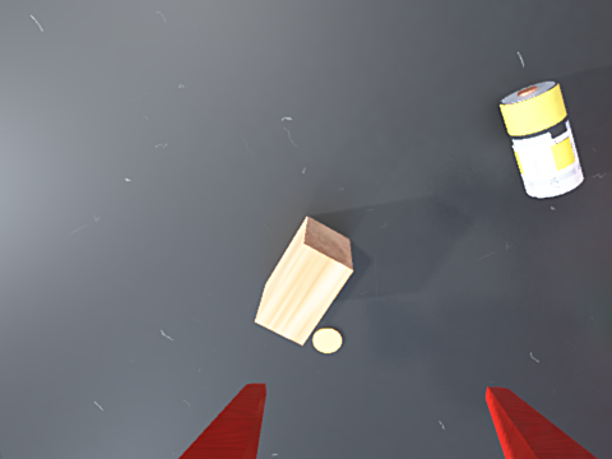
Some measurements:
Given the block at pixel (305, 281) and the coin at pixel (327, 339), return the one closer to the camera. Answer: The block is in front.
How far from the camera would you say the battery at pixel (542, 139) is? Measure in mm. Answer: The camera is 190 millimetres from the battery at pixel (542, 139).
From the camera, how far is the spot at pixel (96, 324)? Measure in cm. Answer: About 27.0 centimetres from the camera.
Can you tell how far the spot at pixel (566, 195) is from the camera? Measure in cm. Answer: Approximately 22.5 centimetres.
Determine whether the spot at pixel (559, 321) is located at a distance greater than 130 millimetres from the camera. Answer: Yes.
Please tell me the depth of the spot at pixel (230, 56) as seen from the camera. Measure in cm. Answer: The depth is 20.9 centimetres.
